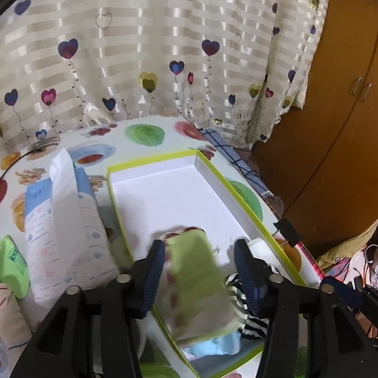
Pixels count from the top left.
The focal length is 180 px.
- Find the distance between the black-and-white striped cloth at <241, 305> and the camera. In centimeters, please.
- The camera is 13.5 centimeters from the black-and-white striped cloth at <241, 305>.
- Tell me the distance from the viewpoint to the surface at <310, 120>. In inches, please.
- The surface at <310, 120> sits about 26.1 inches away.
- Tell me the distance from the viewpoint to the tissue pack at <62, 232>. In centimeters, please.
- About 11.4 centimeters from the camera.
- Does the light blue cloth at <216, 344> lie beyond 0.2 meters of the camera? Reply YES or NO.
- NO
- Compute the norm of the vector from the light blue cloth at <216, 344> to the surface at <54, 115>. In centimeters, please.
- That's roughly 59.3 centimeters.
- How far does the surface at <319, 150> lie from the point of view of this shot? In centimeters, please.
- Depth: 66.8 centimeters.
